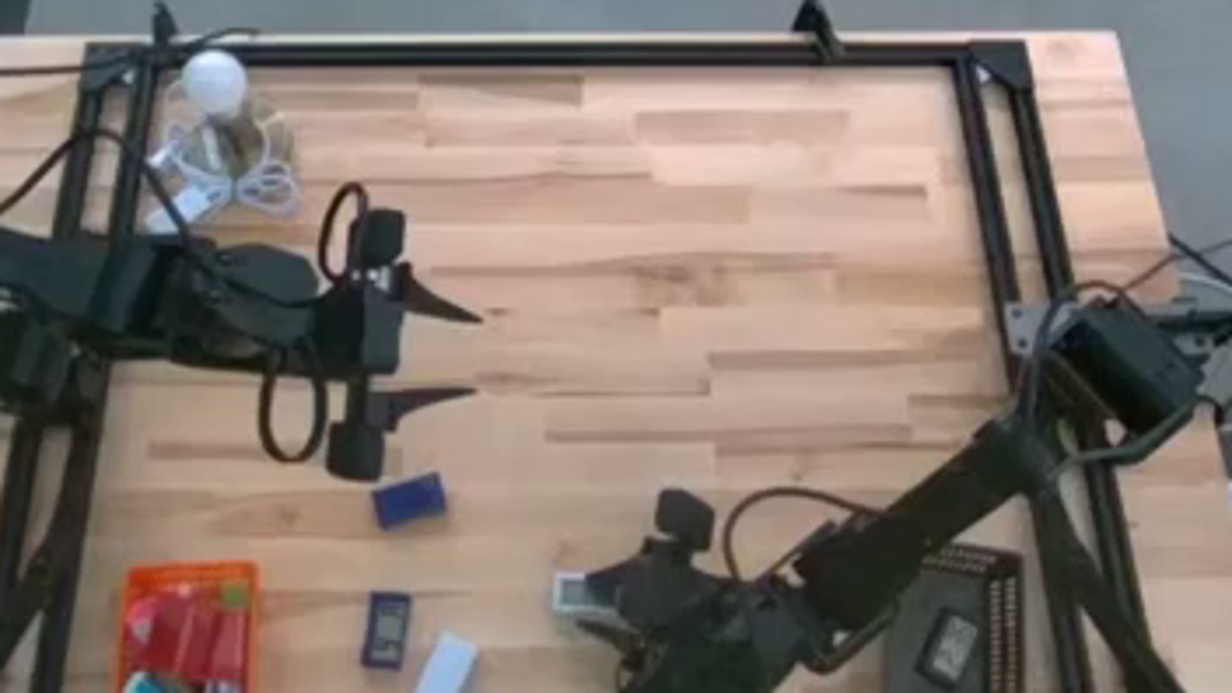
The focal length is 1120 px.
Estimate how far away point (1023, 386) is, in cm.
67.7
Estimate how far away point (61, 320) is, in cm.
68.7
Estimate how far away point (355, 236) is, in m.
0.800
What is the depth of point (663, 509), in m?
0.914
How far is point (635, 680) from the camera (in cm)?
84.9
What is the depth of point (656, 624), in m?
0.816
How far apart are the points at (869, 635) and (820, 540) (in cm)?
7.1
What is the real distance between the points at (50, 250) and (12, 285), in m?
0.031
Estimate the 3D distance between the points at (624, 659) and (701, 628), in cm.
7.1
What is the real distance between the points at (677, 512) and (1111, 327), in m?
0.376
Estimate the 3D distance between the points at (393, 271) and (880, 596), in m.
0.402
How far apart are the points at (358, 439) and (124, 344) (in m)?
0.163
